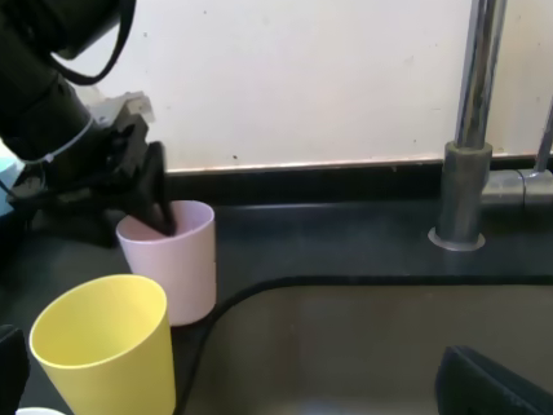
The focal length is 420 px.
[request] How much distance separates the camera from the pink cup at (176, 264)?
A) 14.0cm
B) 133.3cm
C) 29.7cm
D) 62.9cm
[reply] C
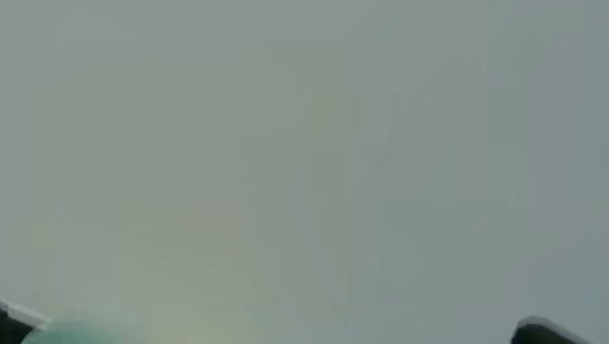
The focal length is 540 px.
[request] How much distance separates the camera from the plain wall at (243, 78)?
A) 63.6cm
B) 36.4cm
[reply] B
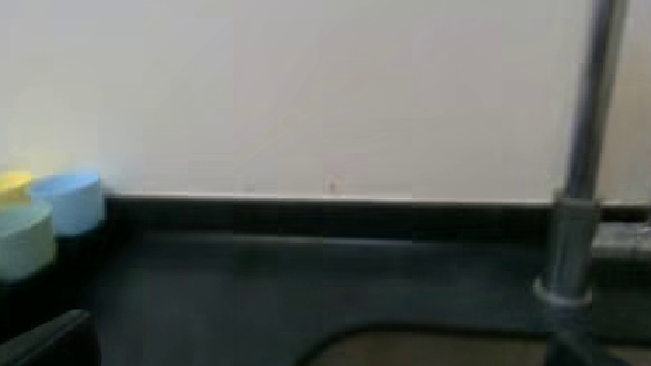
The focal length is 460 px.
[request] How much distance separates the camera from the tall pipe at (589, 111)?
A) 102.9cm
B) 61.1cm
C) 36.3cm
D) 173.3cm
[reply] C
